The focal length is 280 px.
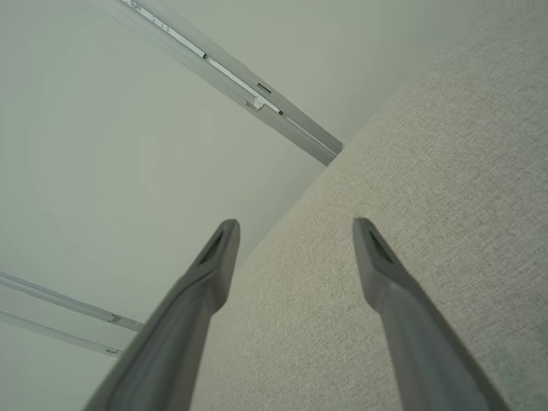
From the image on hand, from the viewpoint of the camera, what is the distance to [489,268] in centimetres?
16.3

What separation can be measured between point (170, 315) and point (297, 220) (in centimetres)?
35.7

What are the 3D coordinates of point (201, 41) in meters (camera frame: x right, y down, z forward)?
(-0.156, -0.353, 0.603)

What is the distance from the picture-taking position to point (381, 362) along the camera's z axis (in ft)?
0.63

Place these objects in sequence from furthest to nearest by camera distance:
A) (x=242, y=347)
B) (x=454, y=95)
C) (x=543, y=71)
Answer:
1. (x=242, y=347)
2. (x=454, y=95)
3. (x=543, y=71)

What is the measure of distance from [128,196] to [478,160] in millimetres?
834

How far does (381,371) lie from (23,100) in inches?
35.32

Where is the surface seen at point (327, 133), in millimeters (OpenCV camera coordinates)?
(139, -185, 721)

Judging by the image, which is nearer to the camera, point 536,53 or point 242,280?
point 536,53

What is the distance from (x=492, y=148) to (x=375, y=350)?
17.4 centimetres

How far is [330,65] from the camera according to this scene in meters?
0.63

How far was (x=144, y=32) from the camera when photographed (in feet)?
1.94

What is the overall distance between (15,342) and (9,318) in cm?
8.0

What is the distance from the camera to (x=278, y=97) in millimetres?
669

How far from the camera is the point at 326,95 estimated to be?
0.67m

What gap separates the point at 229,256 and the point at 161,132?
70.0cm

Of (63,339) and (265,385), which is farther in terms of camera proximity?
(63,339)

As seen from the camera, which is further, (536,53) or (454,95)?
(454,95)

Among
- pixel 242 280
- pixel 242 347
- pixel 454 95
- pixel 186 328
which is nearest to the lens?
pixel 186 328

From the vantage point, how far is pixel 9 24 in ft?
1.88

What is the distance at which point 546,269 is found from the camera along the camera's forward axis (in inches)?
5.47

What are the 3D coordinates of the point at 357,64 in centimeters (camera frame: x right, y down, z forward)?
(18.8, -32.0, 62.3)

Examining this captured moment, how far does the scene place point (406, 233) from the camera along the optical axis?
0.23 meters
